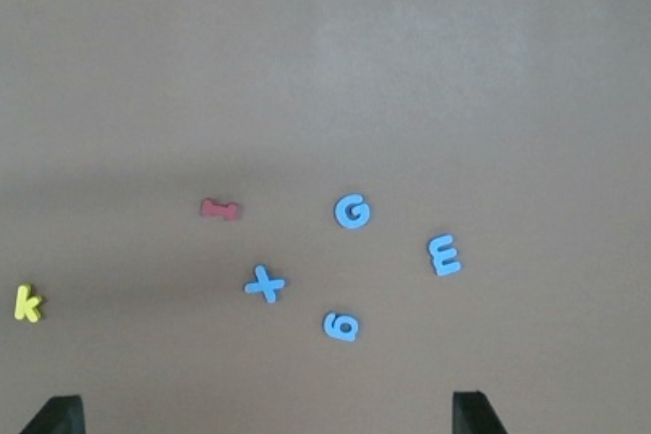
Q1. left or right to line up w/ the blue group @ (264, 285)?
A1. left

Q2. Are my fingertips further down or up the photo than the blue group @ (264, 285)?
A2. down

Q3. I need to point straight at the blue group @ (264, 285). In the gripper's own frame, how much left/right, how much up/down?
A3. left by 1.2 inches, then down by 3.8 inches

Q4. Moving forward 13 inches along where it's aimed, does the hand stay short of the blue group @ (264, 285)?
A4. yes

